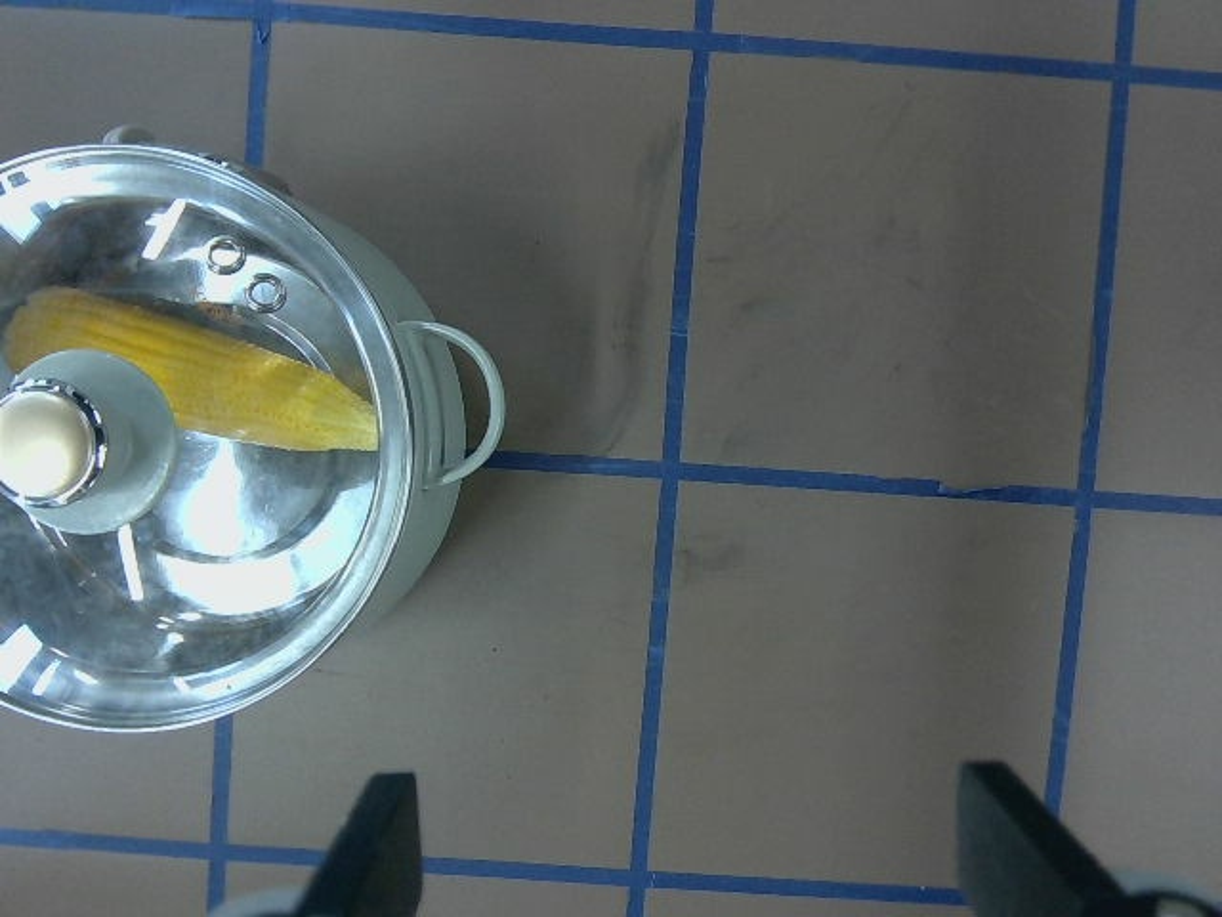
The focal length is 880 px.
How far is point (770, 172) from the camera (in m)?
0.49
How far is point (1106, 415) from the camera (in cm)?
50.3
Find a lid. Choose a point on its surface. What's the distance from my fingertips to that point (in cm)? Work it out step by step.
Where the fingertips would meet: pixel (682, 784), depth ≈ 16.0 cm
Lid: pixel (193, 575), depth ≈ 43.1 cm
Ahead = object depth - fingertip depth = 43.1 - 16.0 = 27.1 cm
Right of the fingertips ≈ -22.1 cm
Down from the fingertips ≈ 0.0 cm
Total distance = sqrt(ahead^2 + right^2 + down^2) = sqrt(27.1^2 + (-22.1)^2 + 0.0^2) = 35.0 cm
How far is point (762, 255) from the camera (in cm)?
49.6
